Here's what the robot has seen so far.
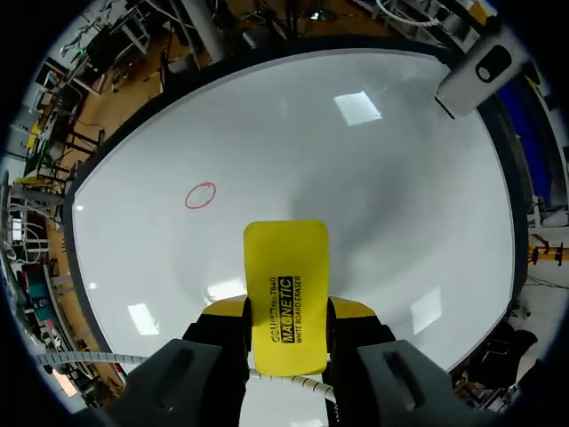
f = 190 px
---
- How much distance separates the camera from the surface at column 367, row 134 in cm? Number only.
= 18.1
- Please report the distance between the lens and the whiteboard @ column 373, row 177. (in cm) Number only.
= 17.9
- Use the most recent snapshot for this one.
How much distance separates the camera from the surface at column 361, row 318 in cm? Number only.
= 7.5
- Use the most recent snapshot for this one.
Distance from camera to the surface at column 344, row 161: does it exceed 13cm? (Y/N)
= Y
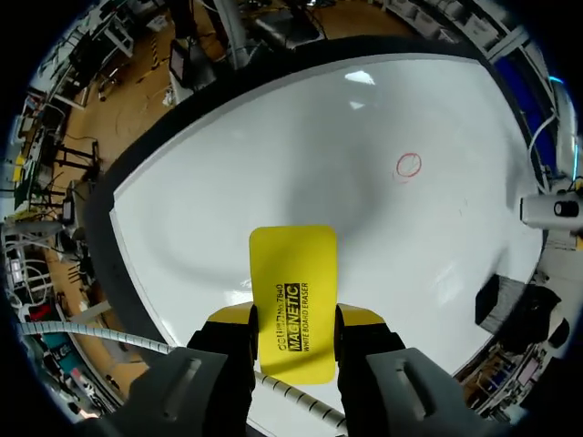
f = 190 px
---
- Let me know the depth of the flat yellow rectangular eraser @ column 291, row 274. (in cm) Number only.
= 9.2
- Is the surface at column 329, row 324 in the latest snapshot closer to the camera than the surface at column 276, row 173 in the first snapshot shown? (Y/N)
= Y
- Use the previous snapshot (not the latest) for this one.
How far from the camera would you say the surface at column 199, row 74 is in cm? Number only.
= 20.3
